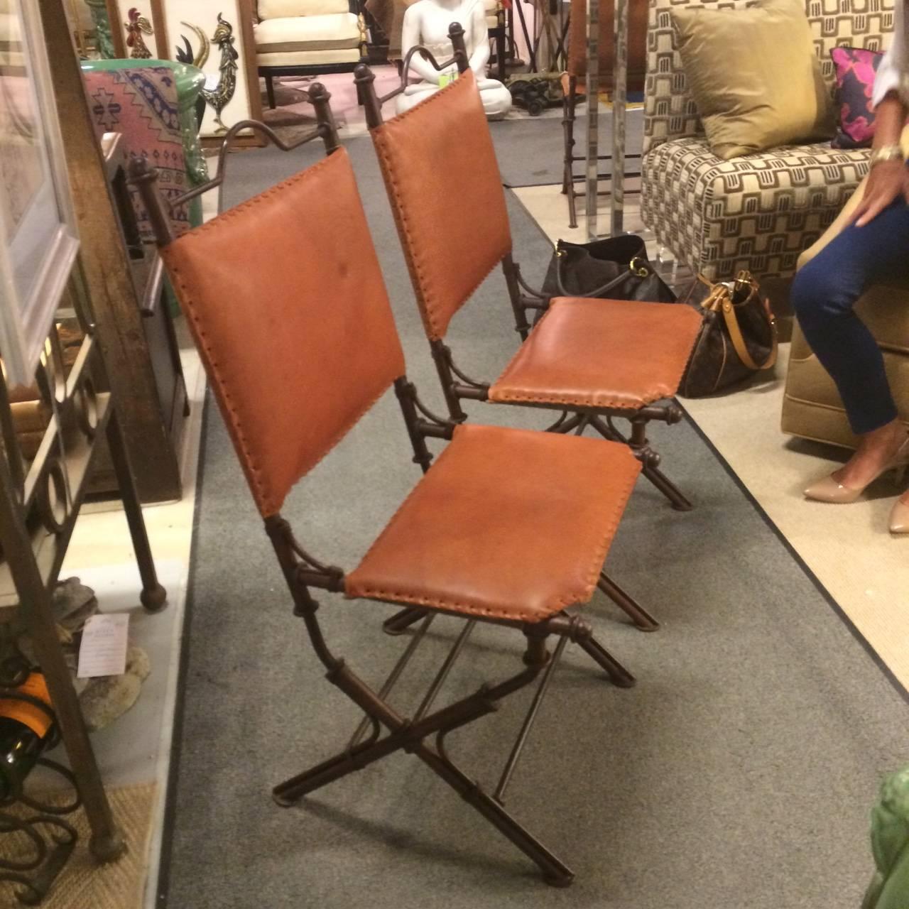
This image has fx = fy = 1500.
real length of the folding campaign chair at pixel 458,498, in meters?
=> It comes to about 1.21 meters.
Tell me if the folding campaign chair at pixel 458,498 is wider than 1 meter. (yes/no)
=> no
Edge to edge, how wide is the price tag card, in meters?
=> 0.08 meters
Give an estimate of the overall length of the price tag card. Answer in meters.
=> About 0.12 meters.
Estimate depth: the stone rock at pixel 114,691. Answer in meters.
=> Looks like 2.58 meters.
